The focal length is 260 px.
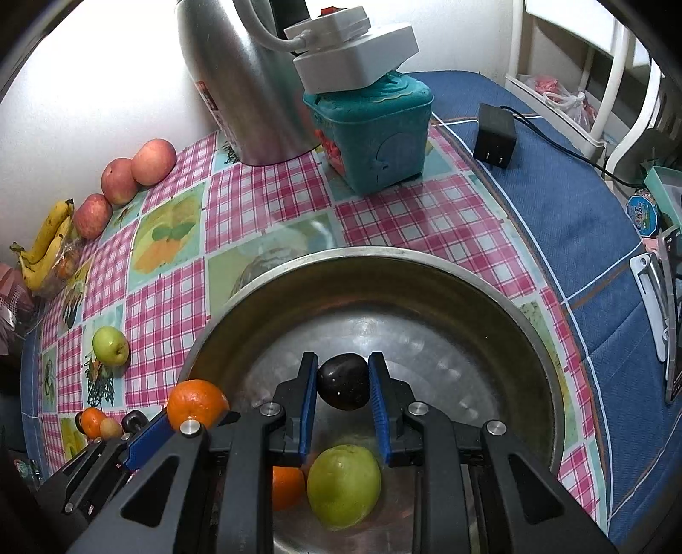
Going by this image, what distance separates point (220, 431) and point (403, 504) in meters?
0.121

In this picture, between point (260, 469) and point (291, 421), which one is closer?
point (260, 469)

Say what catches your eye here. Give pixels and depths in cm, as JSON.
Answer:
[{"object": "dark plum", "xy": [343, 380], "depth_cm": 11.0}, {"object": "green apple", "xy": [343, 486], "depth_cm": 9.8}]

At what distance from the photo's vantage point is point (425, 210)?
7.43 inches

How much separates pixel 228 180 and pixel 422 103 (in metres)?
0.210

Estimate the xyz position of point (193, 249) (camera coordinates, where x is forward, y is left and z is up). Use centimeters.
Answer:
(21.7, 13.8, 4.1)

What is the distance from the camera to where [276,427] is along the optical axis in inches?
2.91

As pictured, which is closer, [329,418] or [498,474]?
[498,474]

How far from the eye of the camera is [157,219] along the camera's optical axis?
0.820ft

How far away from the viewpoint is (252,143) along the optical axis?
0.221 m

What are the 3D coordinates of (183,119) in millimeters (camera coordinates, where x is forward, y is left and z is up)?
(277, 235, 260)

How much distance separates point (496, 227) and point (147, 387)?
320 mm

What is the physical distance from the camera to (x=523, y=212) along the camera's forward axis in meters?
0.172

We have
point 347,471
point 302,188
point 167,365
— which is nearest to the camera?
point 347,471

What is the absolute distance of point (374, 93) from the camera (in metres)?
0.129

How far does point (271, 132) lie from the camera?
212mm

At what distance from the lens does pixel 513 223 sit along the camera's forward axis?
0.559ft

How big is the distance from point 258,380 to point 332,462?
0.077 meters
